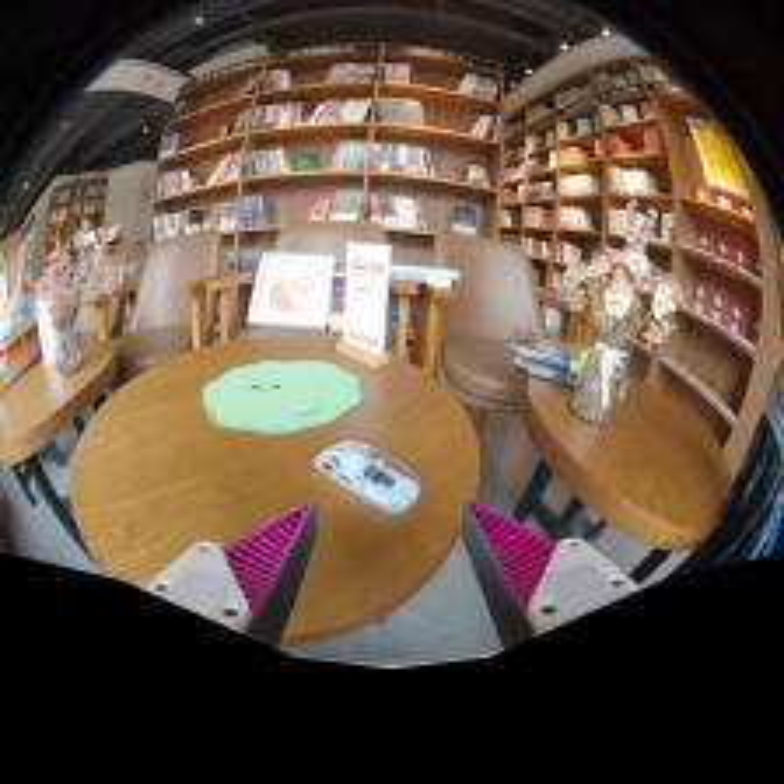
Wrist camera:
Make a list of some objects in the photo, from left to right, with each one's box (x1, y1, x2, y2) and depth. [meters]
1. brown leather chair: [116, 231, 220, 382]; 0.961 m
2. green mouse pad: [203, 360, 360, 434]; 0.423 m
3. white framed picture: [248, 252, 336, 329]; 1.046 m
4. book: [294, 154, 318, 172]; 1.648 m
5. book: [308, 196, 329, 220]; 1.905 m
6. book: [329, 189, 364, 220]; 1.708 m
7. white sign stand: [336, 242, 392, 368]; 0.508 m
8. brown leather chair: [434, 231, 542, 413]; 1.144 m
9. book: [452, 206, 480, 234]; 1.871 m
10. book: [466, 161, 490, 186]; 1.662 m
11. book: [514, 357, 578, 385]; 0.589 m
12. glass vase: [570, 326, 634, 424]; 0.431 m

